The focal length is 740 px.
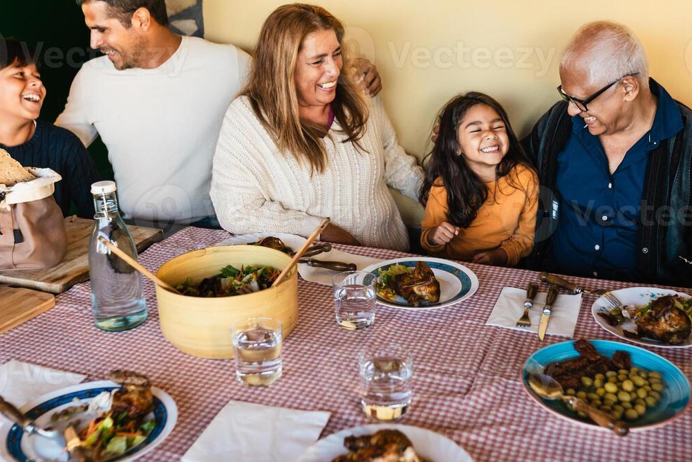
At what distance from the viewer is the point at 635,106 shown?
7.95ft

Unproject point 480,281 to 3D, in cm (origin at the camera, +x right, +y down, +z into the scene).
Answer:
(36, 13, 196)

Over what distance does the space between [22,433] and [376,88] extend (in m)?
1.99

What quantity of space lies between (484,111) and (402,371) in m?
1.46

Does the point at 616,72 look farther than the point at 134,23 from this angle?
No

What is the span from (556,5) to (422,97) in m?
0.65

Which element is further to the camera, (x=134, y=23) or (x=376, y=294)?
(x=134, y=23)

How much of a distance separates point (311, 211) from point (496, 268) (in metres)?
0.91

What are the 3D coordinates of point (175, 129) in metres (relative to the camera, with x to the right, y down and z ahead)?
(-0.70, -0.42, 3.11)

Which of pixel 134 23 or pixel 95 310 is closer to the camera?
pixel 95 310

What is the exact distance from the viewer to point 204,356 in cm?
158

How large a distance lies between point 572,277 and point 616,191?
0.66m

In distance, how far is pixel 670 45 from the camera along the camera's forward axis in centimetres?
262

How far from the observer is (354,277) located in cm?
193

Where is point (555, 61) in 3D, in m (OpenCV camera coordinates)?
(0.81, -0.66, 2.82)

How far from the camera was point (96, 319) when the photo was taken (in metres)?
1.73

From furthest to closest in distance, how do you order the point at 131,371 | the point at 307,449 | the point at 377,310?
the point at 377,310 → the point at 131,371 → the point at 307,449

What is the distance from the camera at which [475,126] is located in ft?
8.58

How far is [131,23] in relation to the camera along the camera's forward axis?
298 centimetres

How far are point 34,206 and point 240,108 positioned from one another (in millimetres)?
955

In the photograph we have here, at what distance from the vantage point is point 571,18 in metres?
2.71

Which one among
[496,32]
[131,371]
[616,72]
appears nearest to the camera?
[131,371]

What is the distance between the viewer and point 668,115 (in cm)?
241
